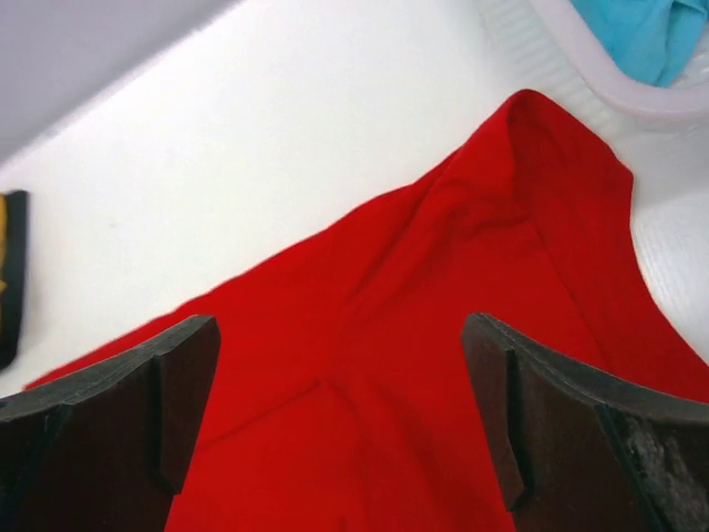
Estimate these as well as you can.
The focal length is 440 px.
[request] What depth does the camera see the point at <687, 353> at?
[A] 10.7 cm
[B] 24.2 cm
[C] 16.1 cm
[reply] B
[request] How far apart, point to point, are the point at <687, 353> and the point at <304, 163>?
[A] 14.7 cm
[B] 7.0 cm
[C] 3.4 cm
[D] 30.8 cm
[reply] D
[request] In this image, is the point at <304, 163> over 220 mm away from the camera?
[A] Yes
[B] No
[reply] A
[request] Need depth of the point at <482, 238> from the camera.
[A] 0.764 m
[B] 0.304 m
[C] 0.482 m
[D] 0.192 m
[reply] B
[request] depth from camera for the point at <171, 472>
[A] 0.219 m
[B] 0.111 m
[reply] B
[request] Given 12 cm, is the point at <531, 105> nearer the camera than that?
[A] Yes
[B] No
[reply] B
